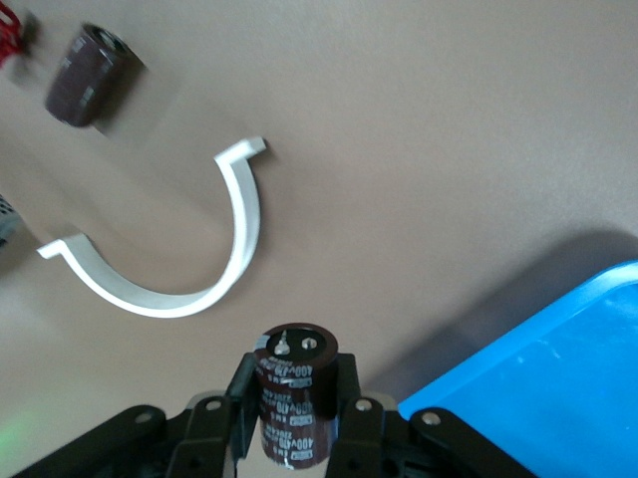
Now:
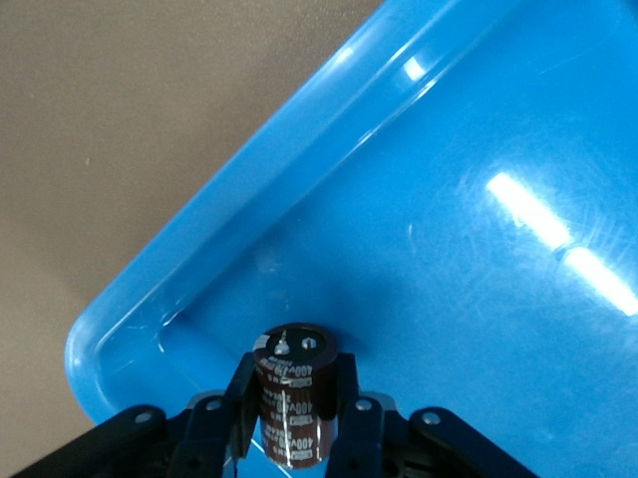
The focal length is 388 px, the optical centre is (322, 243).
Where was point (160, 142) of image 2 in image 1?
[387, 341]
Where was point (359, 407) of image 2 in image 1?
on the gripper
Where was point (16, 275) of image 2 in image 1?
hidden
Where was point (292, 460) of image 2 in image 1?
moved
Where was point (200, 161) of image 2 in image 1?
[409, 350]
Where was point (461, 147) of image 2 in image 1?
[555, 351]
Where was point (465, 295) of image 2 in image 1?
[557, 417]
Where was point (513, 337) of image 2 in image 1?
[585, 438]
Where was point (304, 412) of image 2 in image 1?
moved
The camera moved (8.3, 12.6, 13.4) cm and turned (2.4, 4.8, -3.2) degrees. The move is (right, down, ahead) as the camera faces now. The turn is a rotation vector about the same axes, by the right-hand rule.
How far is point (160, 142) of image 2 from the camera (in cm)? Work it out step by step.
Same point in image 1: (387, 341)
Lens distortion: small
Corrected for the turn = (387, 341) rotated by (-2.4, -4.8, 3.2) degrees = (349, 360)
Parallax in y = 360 - 142 = 218 px
Pixels from centre = 360 - 243 = 117 px
Depth = (focal length * move down - pixels from centre * move ahead) / parallax = (388 * 12.6 - 117 * 13.4) / 218 = (4888.8 - 1567.8) / 218 = 3321 / 218 = 15.2 cm
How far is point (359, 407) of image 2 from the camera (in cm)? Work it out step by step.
Same point in image 1: it moves with the camera, so can't triangulate
Depth by eye: about 11.6 cm
